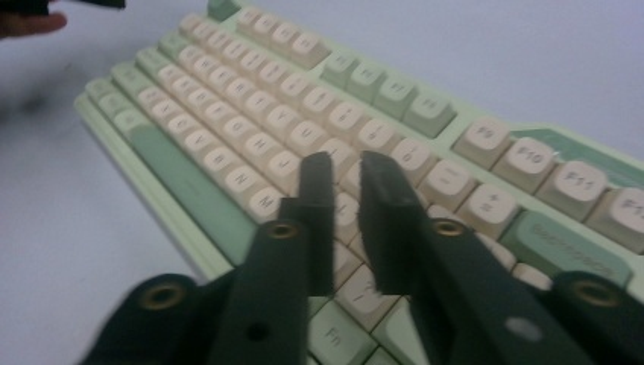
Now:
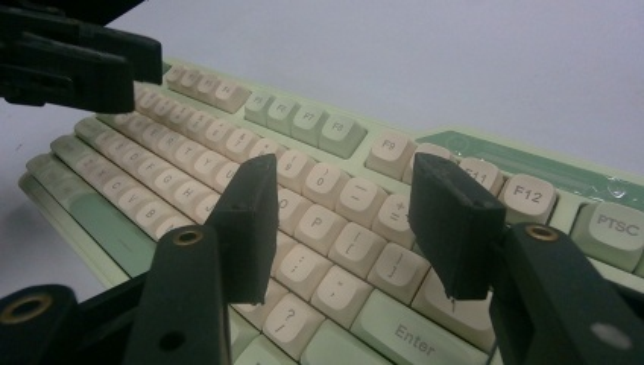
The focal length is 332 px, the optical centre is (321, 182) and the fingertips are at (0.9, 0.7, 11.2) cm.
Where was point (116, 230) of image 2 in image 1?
[180, 169]
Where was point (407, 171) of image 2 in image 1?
[501, 163]
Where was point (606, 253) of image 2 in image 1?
out of view
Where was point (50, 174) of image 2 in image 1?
[111, 100]
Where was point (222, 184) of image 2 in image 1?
[299, 144]
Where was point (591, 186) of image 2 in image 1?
out of view
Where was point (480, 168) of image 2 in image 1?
[587, 173]
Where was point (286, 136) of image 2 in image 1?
[365, 103]
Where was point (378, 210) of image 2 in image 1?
[468, 197]
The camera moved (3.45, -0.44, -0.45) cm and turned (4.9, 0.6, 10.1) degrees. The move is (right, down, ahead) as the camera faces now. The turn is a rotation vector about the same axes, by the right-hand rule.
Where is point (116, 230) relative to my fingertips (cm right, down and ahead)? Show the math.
In image 1: (180, 169)
Lens distortion: small
Corrected for the turn = (180, 169) rotated by (-4.9, -0.6, -10.1) degrees = (178, 223)
Shift in x = 178 − 116 = 62 px
Pixels from centre = 178 − 321 = -143 px
Depth = (focal length × move right − pixels from centre × move ahead) / shift = (332 × 3.45 − (-143) × (-0.45)) / 62 = (1145.4 − 64.35) / 62 = 1081.05 / 62 = 17.4 cm
Right of the camera = (x − centre x) × depth / focal length = (116 − 321) × 17.4 / 332 = -10.7 cm
Down from the camera = (y − centre y) × depth / focal length = (230 − 182) × 17.4 / 332 = 2.5 cm
From the fingertips = (right, down, depth) − fingertips = (-10.7, 2.5, 17.4) − (0.9, 0.7, 11.2) = (-11.6, 1.8, 6.2) cm
Would closing now pinch that exact spot? no
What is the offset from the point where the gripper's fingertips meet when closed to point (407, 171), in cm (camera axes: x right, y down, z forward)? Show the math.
In image 1: (501, 163)
Lens distortion: small
Corrected for the turn = (501, 163) rotated by (-4.9, -0.6, -10.1) degrees = (492, 161)
Shift in x = 492 − 407 = 85 px
Pixels from centre = 492 − 321 = 171 px
Depth = (focal length × move right − pixels from centre × move ahead) / shift = (332 × 3.45 − 171 × (-0.45)) / 85 = (1145.4 − (-76.95)) / 85 = 1222.35 / 85 = 14.4 cm
Right of the camera = (x − centre x) × depth / focal length = (407 − 321) × 14.4 / 332 = 3.7 cm
Down from the camera = (y − centre y) × depth / focal length = (171 − 182) × 14.4 / 332 = -0.5 cm
From the fingertips = (right, down, depth) − fingertips = (3.7, -0.5, 14.4) − (0.9, 0.7, 11.2) = (2.8, -1.2, 3.2) cm
Would closing now pinch that exact spot? no
